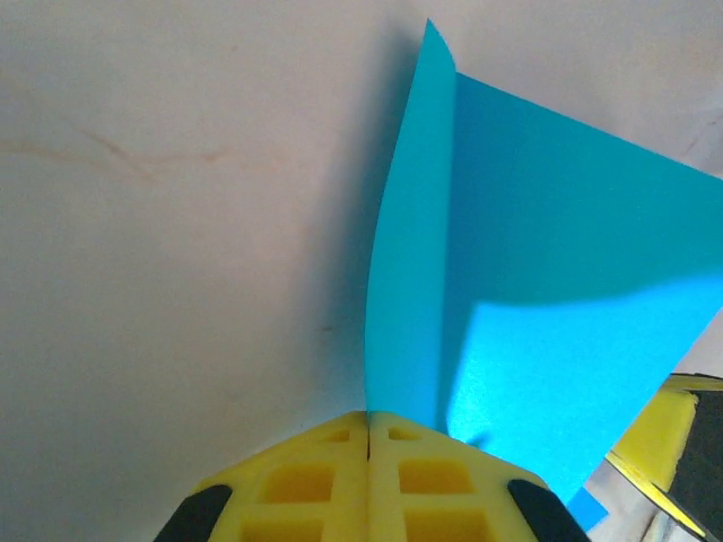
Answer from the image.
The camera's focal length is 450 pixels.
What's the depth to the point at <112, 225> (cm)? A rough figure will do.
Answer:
Its depth is about 6cm.
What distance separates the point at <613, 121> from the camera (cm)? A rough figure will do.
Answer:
Somewhere near 15cm.
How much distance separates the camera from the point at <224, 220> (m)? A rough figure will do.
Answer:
That's 0.08m.
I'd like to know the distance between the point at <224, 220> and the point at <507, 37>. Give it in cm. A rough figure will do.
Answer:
I get 8cm.
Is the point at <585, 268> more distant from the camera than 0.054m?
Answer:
yes
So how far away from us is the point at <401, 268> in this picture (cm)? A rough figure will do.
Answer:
Maybe 10cm.
